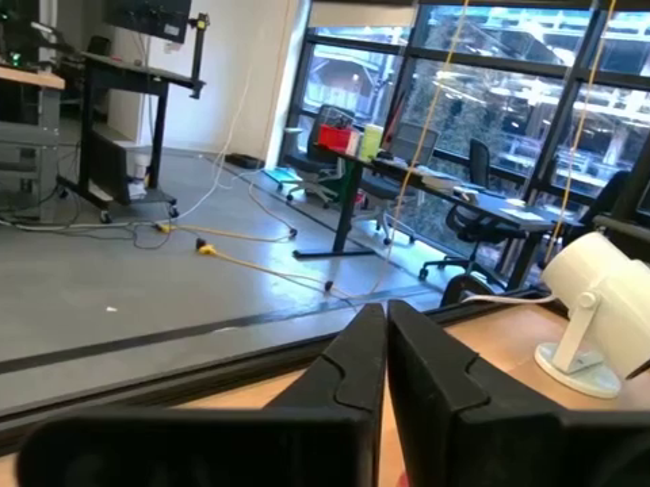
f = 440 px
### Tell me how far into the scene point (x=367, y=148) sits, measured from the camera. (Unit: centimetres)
237.1 centimetres

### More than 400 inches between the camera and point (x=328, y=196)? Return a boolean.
false

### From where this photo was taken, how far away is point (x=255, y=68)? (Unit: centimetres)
490.6 centimetres

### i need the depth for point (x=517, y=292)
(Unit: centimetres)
74.8 centimetres

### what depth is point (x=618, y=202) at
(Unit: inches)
40.0 inches

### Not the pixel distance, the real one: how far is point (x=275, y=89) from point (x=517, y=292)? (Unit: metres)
4.698 metres

